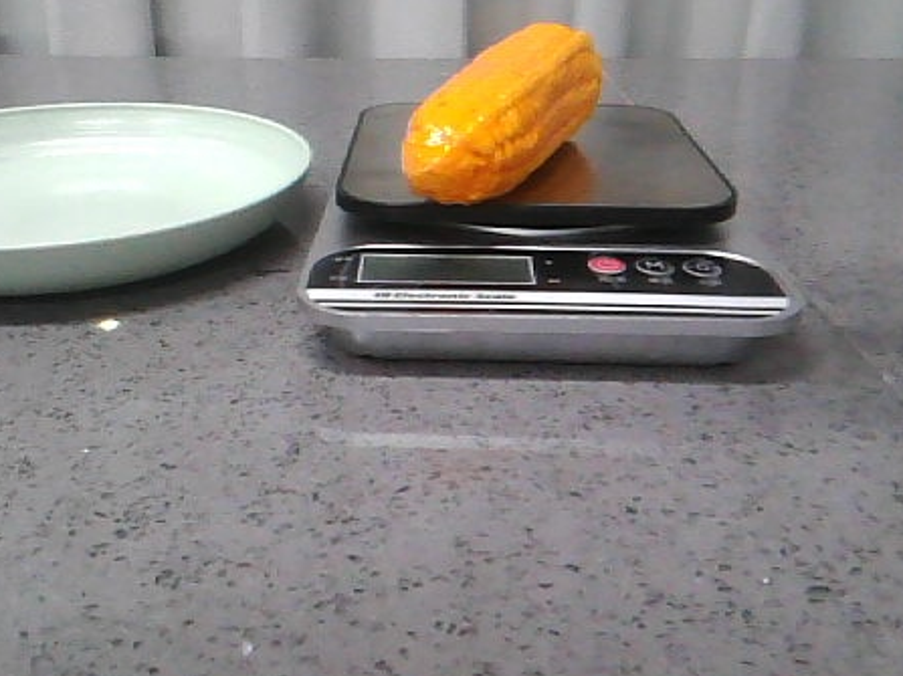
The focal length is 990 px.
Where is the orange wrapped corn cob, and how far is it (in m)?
(502, 109), 0.310 m
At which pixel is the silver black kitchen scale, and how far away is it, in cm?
(538, 218), 32.3 cm
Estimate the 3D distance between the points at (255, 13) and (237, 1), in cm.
4.2
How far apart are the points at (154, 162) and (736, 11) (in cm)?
53.5
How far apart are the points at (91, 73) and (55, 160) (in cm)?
32.5
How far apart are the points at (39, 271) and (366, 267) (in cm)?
10.2
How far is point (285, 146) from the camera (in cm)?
43.9
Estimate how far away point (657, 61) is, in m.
0.82
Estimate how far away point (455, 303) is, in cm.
28.9
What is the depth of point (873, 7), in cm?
81.1
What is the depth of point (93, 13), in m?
0.75
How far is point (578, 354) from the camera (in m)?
0.29
